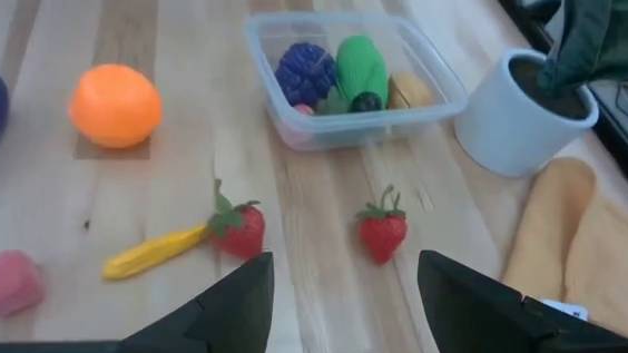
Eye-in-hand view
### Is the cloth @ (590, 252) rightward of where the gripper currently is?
Yes.

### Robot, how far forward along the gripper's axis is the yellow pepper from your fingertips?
9.5 cm.

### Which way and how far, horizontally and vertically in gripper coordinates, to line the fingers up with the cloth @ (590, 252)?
Right 21.8 cm, then down 8.7 cm.

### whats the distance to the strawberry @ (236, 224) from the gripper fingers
11.7 cm.

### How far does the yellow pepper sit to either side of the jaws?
Left 9.9 cm.

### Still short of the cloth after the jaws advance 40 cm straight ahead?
No.

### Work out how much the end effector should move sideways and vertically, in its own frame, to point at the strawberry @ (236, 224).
Left 5.6 cm, then down 3.1 cm.

